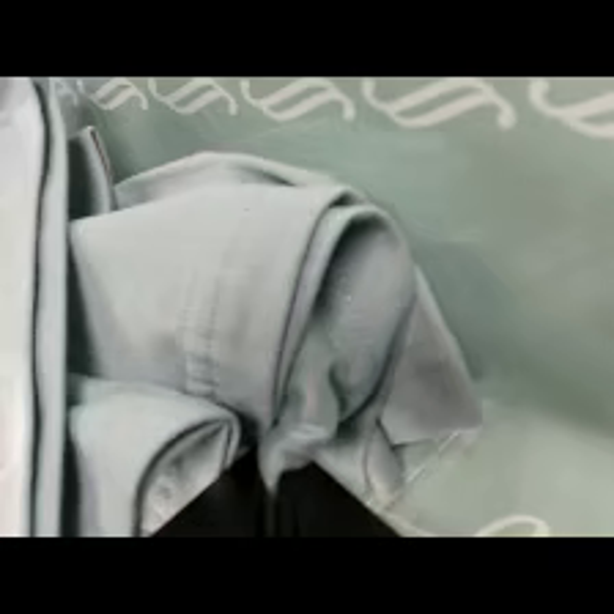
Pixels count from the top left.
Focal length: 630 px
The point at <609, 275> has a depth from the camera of 4.4 inches.
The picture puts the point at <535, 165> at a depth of 4.4 inches.
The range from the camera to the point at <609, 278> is 4.4 inches.
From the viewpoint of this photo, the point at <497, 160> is 4.6 inches away.
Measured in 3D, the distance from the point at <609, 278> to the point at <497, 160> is 1.2 inches.
